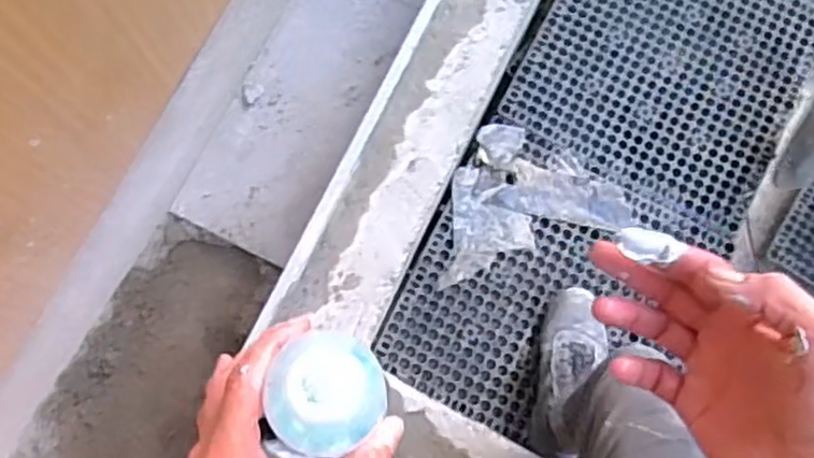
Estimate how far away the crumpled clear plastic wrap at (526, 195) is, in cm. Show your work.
Edge pixels: (450, 217), (636, 218)
Actual span ≈ 34.3 cm
Span in the image = √((636 − 450)² + (218 − 217)²) = 186 px
Focal length ≈ 710 px
Depth = focal length × actual span ÷ span in the image = 710 × 34.3 ÷ 186 = 130.9 cm
